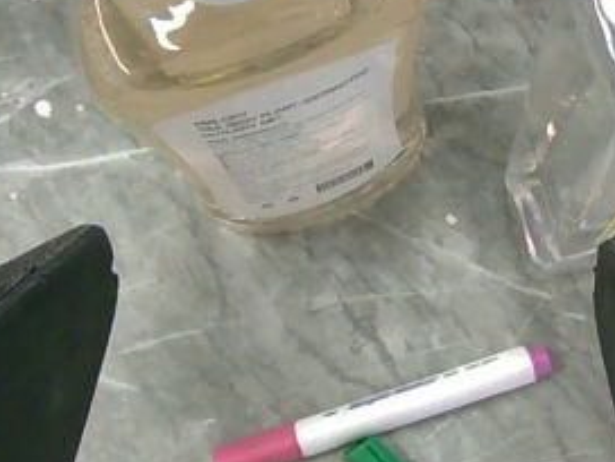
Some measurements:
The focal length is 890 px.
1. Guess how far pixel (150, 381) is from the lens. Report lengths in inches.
It's roughly 13.3 inches from the lens.
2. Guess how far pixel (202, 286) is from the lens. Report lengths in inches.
It's roughly 13.6 inches from the lens.
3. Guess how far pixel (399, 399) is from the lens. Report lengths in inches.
It's roughly 12.5 inches from the lens.
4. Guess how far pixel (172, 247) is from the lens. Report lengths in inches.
It's roughly 13.8 inches from the lens.
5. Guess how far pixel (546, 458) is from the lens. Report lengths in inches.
It's roughly 12.4 inches from the lens.
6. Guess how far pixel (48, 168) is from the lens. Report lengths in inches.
It's roughly 14.3 inches from the lens.
